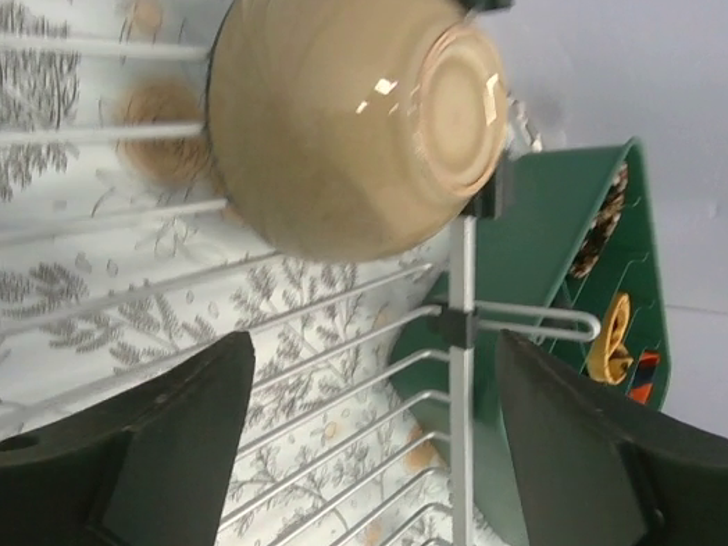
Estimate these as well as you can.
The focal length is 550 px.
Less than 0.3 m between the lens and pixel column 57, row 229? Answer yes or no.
yes
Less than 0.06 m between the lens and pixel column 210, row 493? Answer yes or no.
no
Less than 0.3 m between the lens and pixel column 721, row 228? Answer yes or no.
no
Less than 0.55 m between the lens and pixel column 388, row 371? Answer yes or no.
yes
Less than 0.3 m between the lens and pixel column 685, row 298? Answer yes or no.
no
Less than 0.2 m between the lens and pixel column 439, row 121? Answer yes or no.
yes
